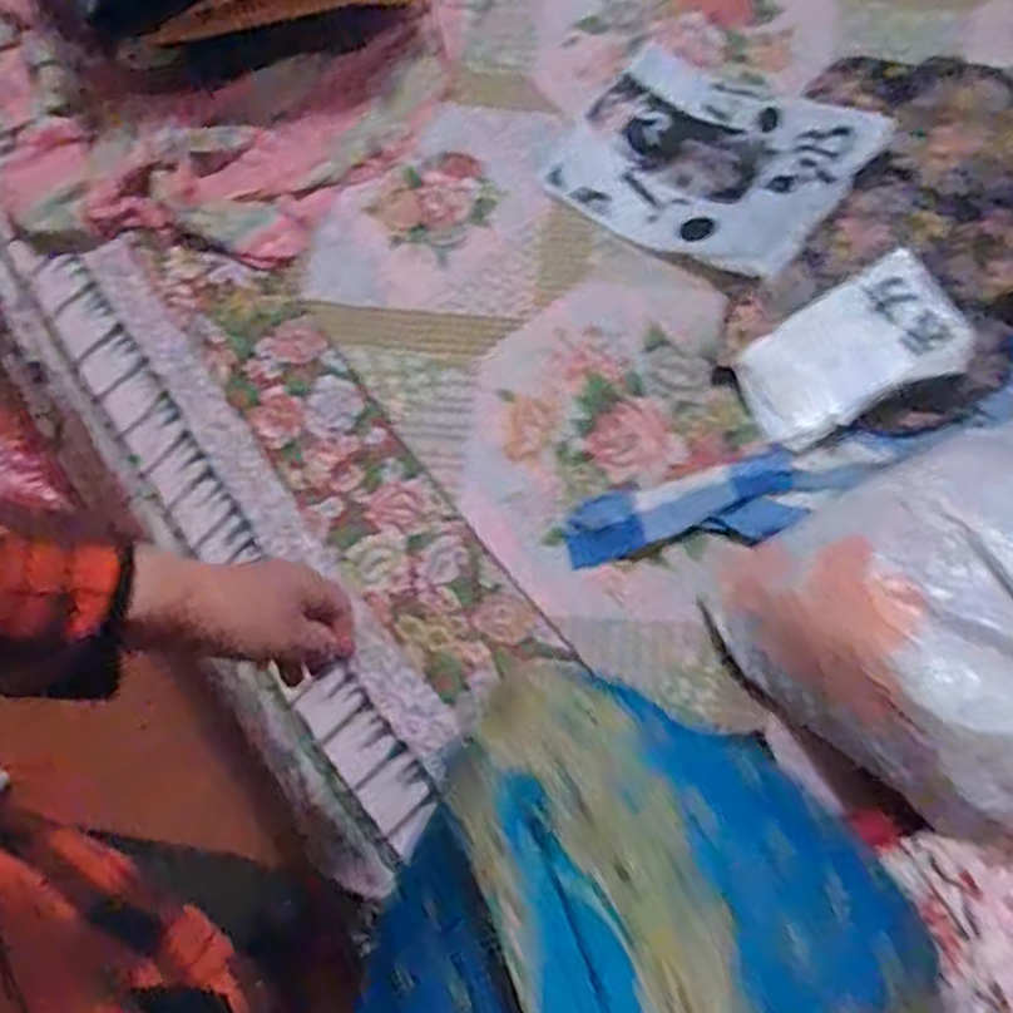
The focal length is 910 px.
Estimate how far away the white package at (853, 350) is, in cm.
92.7
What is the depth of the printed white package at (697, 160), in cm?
99.9
